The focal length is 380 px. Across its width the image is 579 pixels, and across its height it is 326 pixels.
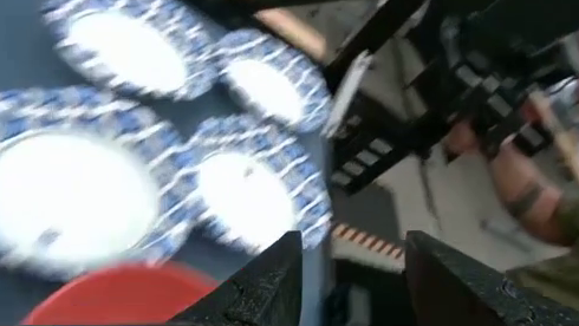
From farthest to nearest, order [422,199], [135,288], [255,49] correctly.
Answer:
[422,199] → [255,49] → [135,288]

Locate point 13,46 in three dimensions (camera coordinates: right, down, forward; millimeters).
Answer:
(-267, -113, 397)

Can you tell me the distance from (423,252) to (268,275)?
3.8 centimetres

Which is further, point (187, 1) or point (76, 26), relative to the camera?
point (187, 1)

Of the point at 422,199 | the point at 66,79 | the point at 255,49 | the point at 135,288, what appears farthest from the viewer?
the point at 422,199

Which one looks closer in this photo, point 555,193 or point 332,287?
point 332,287

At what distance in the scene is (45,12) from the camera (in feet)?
1.445

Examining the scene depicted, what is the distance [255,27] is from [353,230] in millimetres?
1327

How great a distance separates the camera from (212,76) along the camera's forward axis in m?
0.494

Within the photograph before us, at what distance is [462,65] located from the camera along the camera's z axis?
56.8cm

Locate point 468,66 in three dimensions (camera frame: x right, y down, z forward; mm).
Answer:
(271, -146, 563)

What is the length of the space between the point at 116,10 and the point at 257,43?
0.628 feet

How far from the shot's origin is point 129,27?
1.620ft

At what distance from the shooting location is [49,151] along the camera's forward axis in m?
0.349

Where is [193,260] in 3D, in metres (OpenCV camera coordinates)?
(-0.094, 0.097, 0.381)

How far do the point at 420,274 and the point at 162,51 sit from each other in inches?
19.28

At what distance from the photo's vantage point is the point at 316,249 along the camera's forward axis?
487mm

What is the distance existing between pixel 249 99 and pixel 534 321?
468 mm

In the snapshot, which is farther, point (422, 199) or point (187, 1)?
point (422, 199)

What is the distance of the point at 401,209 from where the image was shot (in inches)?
85.93

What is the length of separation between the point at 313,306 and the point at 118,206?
0.235 meters

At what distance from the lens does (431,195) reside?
8.324 feet

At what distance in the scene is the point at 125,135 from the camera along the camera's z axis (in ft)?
1.252
